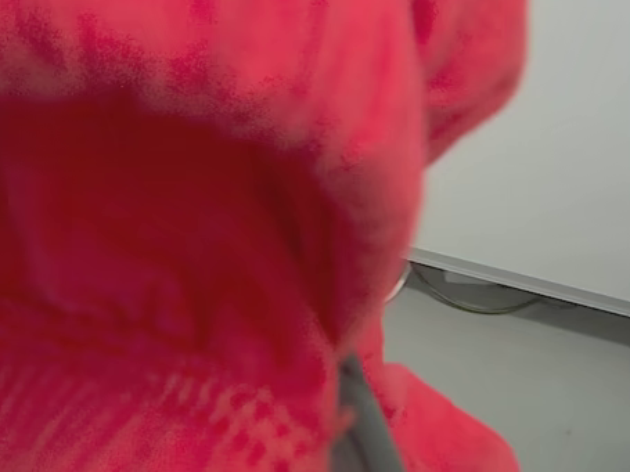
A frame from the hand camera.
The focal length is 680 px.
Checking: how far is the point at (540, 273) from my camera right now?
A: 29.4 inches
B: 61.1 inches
A
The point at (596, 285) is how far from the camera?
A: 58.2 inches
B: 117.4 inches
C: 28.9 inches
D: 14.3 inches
C
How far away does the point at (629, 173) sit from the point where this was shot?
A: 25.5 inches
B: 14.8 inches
A
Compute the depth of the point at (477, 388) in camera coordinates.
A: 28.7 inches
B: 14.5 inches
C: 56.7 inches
A
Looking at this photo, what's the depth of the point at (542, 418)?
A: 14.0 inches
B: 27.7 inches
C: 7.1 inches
B
